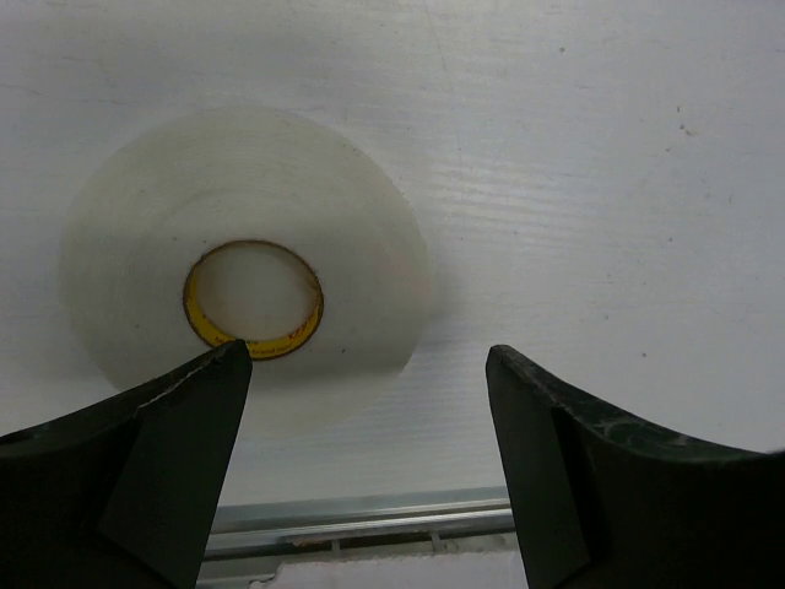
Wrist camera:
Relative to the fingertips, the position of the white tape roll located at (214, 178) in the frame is higher.
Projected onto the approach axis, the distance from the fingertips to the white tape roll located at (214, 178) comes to 2.7 centimeters.
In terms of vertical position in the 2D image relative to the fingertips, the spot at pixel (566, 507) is further down.
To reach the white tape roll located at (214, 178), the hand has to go left.
